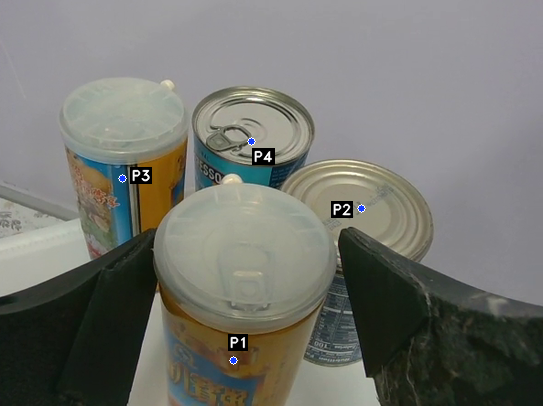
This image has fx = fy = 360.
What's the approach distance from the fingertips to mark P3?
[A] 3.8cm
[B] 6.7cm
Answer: A
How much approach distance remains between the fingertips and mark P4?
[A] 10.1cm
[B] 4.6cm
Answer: A
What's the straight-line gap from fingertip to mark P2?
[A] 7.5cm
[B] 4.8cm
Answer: A
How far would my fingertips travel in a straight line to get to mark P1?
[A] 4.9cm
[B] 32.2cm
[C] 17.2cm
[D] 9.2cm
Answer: A
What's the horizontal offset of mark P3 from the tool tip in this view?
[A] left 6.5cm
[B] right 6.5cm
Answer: A
